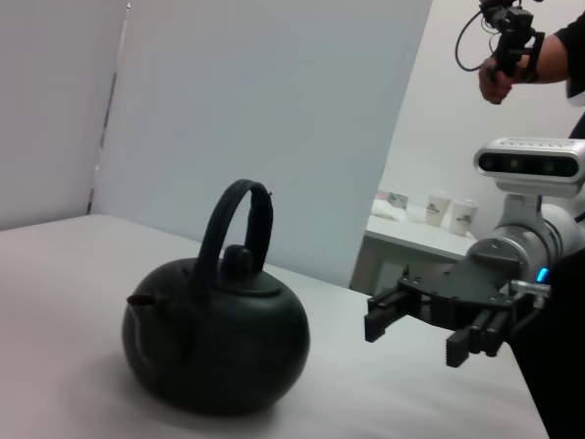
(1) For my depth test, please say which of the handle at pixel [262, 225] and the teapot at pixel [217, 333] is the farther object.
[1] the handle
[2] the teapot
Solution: 1
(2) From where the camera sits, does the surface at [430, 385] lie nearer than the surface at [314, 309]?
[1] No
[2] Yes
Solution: 2
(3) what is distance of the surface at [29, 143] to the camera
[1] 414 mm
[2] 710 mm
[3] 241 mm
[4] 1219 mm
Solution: 2
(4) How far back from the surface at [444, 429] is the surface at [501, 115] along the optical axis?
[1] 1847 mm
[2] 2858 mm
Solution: 1
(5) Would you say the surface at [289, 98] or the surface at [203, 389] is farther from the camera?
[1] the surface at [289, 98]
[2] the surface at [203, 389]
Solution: 1
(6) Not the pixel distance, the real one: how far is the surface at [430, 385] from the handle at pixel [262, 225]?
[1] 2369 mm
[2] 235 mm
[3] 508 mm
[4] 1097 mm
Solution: 2
